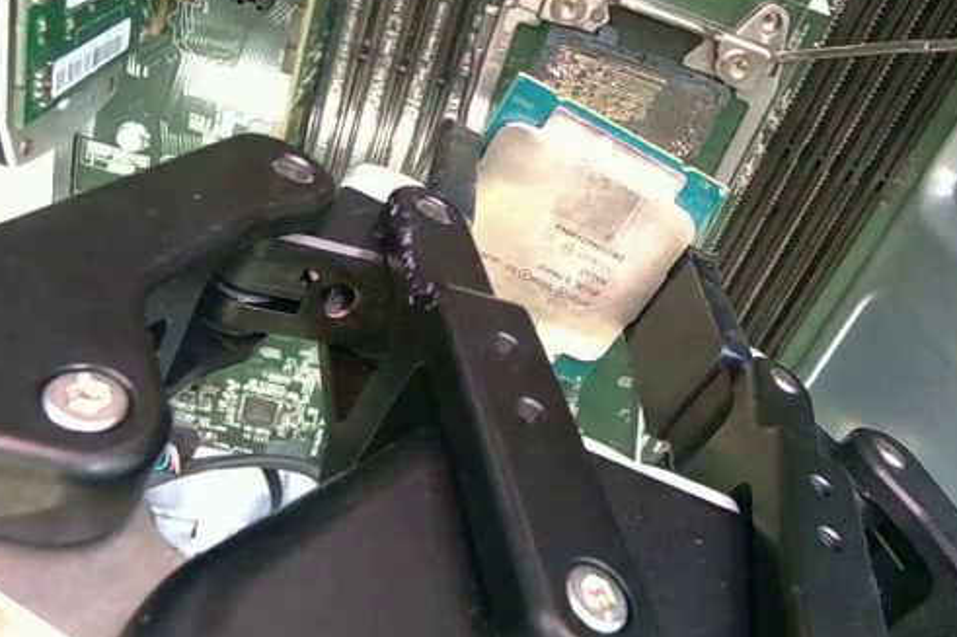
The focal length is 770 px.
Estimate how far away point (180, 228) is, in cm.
8.4
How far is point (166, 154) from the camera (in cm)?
21.2
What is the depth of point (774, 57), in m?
0.200
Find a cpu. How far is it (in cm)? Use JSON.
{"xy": [587, 236], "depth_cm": 14.2}
